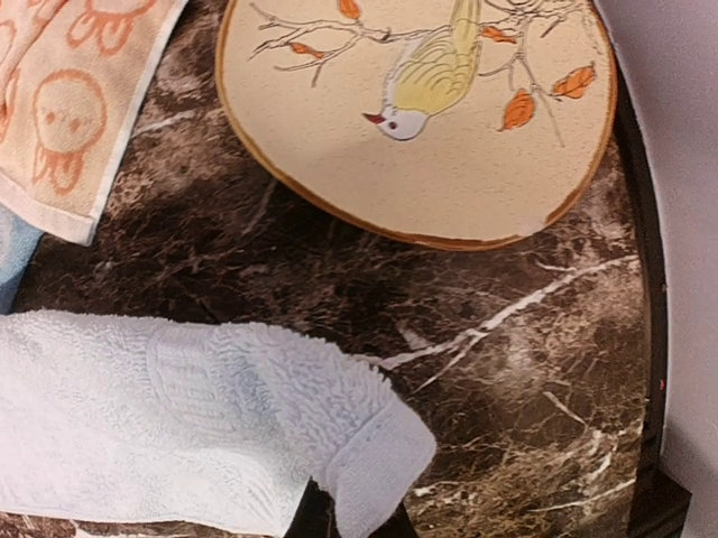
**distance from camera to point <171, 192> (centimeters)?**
About 18 cm from the camera.

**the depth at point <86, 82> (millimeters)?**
Maybe 149 mm.

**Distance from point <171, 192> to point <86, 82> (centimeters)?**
That's roughly 8 cm.

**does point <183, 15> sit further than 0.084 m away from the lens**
yes

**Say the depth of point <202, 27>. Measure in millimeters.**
Point <202, 27> sits about 171 mm away.

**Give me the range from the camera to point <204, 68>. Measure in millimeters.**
Somewhere near 174 mm.

